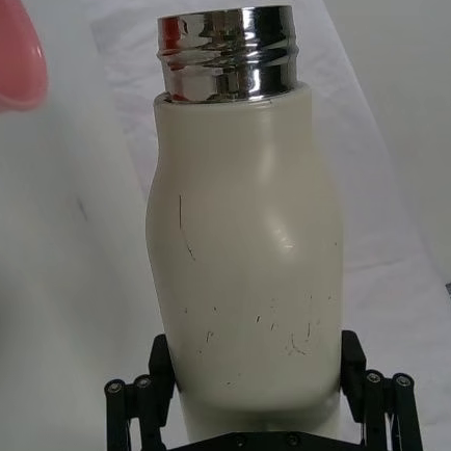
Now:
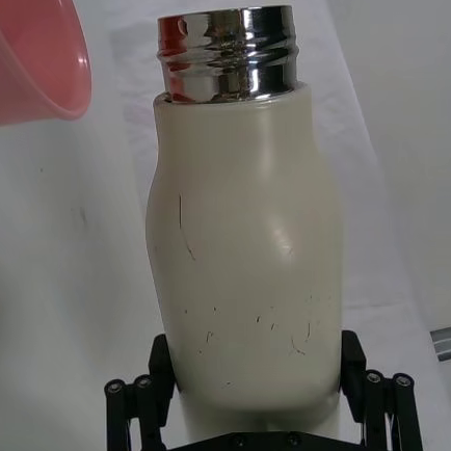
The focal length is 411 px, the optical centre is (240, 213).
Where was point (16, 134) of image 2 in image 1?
[1, 134]
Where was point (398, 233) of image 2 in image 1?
[401, 189]
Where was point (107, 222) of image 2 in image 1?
[107, 210]
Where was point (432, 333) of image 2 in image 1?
[449, 285]
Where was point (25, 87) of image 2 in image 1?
out of view
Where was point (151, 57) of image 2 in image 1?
[135, 42]
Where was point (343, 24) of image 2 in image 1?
out of view
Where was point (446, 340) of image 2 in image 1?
out of view
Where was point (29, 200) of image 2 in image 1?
[23, 195]
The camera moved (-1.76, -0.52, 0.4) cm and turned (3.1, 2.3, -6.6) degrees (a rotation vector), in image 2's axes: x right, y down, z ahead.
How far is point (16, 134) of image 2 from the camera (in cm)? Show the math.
Same point in image 1: (1, 134)
Lens distortion: small
Without the rotation = (1, 134) rotated by (-3.1, -2.3, 6.6) degrees = (-9, 127)
Parallax in x = -9 - 16 = -25 px
Pixels from centre = -9 - 240 = -249 px
Depth = (focal length * move right - pixels from centre * move ahead) / parallax = (411 * (-1.76) - (-249) * 0.4) / (-25) = (-723.36 - (-99.6)) / (-25) = -623.76 / (-25) = 25.0 cm
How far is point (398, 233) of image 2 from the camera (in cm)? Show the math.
Same point in image 1: (401, 189)
Lens distortion: small
Without the rotation = (401, 189) rotated by (-3.1, -2.3, 6.6) degrees = (383, 229)
Parallax in x = 383 - 398 = -15 px
Pixels from centre = 383 - 240 = 143 px
Depth = (focal length * move right - pixels from centre * move ahead) / parallax = (411 * (-1.76) - 143 * 0.4) / (-15) = (-723.36 - 57.2) / (-15) = -780.56 / (-15) = 52.0 cm
